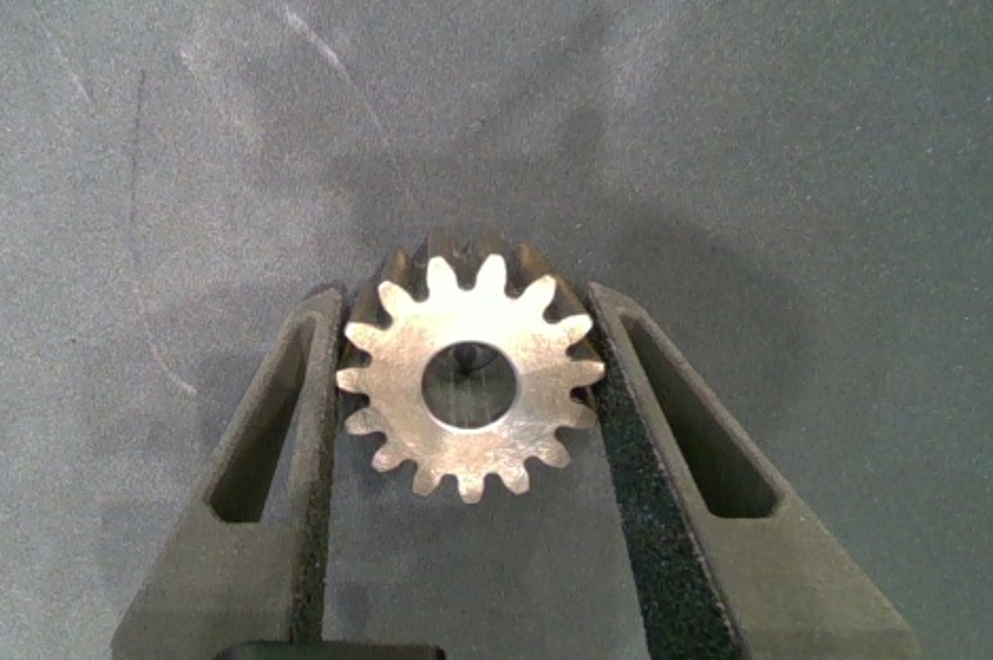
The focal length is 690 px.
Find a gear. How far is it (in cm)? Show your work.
Position in the image: (468, 322)
Edge pixels: (451, 473), (491, 255)
Size in the image = √((491 - 451)² + (473 - 255)²) = 222 px
Physical size ≈ 3.7 cm
Depth = focal length · physical size / size in the image = 690 · 3.7 / 222 = 11.5 cm
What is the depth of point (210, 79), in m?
0.122
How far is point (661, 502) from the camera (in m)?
0.083
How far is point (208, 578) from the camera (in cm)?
7.0
